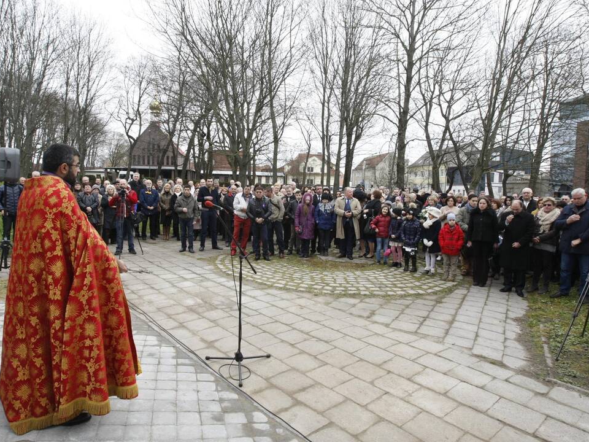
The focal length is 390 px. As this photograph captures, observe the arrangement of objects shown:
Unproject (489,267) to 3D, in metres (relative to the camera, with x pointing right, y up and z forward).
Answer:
(4.46, -1.06, 8.97)

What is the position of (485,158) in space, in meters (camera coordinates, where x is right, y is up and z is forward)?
(6.90, 2.28, 14.20)

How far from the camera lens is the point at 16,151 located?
6603mm

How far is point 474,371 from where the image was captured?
3.94 meters

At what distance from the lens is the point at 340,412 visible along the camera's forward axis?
312 cm

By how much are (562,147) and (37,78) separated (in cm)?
2367

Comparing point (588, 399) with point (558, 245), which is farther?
point (558, 245)

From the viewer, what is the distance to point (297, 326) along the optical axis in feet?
16.4

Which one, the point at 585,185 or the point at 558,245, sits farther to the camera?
the point at 585,185

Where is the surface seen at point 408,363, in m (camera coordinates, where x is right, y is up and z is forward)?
(1.18, -1.48, 4.03)

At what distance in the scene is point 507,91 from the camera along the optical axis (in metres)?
12.6

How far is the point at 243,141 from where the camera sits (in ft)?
49.4

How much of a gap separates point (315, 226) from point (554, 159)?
13.5m

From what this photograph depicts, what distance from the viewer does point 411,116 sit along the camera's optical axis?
17.6m

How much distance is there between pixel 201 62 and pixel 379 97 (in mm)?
8021

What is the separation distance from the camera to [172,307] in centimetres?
561

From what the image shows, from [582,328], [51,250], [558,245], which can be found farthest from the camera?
[558,245]

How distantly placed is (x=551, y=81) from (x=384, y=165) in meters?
63.0

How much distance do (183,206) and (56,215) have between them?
25.4ft

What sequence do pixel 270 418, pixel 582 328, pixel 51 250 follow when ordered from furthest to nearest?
pixel 582 328 > pixel 270 418 > pixel 51 250

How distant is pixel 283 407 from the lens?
3.15 meters

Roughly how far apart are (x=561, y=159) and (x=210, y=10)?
19667mm

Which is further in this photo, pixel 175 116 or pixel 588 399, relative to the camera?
pixel 175 116
